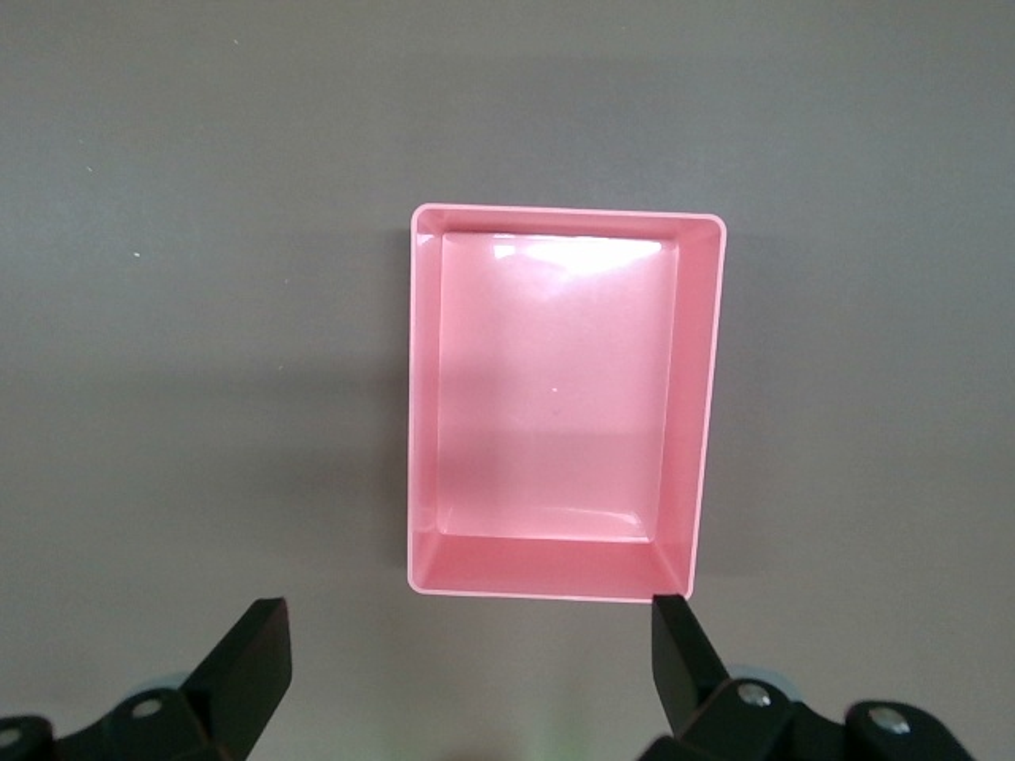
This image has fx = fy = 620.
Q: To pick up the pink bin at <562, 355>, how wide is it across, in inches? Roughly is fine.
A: 10 inches
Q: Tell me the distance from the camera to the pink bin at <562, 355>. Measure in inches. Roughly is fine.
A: 23 inches
